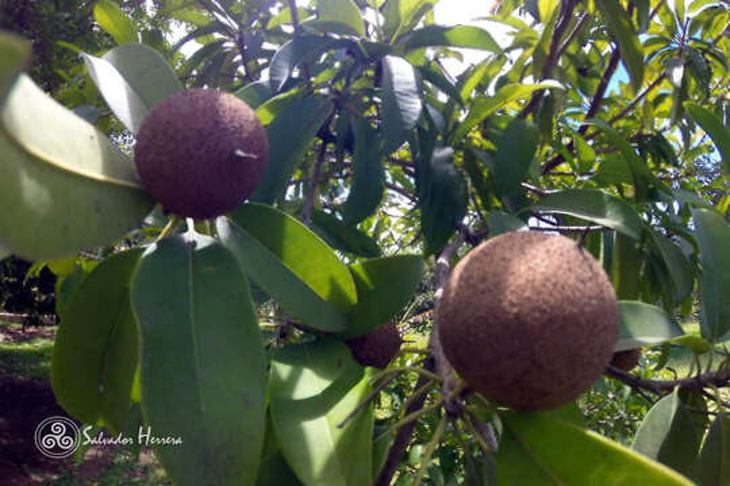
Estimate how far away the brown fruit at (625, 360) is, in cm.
31.7
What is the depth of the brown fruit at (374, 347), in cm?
27.3
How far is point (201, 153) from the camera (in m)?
0.180
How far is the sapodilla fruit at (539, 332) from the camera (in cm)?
15.7
